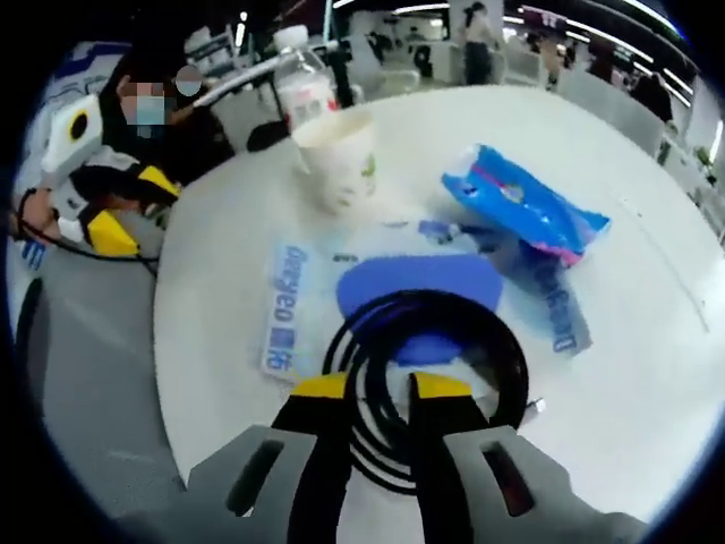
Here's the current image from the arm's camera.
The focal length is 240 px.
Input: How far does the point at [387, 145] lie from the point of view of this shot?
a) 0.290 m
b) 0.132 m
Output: a)
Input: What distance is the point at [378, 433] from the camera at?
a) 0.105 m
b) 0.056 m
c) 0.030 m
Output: a)
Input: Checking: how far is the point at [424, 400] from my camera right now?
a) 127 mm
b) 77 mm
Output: b)
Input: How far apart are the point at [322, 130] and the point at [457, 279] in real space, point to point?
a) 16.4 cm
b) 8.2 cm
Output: a)
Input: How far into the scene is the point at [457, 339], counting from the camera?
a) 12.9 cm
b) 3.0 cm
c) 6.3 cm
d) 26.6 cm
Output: a)
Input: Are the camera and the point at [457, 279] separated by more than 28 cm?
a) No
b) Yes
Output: a)
